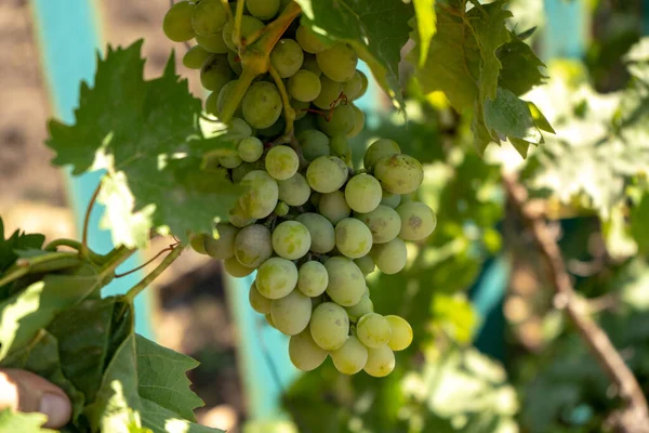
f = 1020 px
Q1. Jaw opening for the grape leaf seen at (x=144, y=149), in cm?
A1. The grape leaf seen at (x=144, y=149) is approximately 7.5 cm in width.

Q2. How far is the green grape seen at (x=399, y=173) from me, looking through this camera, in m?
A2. The distance from the camera to the green grape seen at (x=399, y=173) is 0.414 m.

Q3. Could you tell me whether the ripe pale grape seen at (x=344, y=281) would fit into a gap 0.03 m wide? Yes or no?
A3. yes

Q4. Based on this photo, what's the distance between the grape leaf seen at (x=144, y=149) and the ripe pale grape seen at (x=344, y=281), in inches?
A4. Going straight from the grape leaf seen at (x=144, y=149) to the ripe pale grape seen at (x=344, y=281) covers 3.7 in.

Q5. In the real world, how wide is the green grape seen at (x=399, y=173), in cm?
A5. Measured across, the green grape seen at (x=399, y=173) comes to 1.6 cm.

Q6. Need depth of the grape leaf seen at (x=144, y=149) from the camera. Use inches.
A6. The grape leaf seen at (x=144, y=149) has a depth from the camera of 15.5 in.

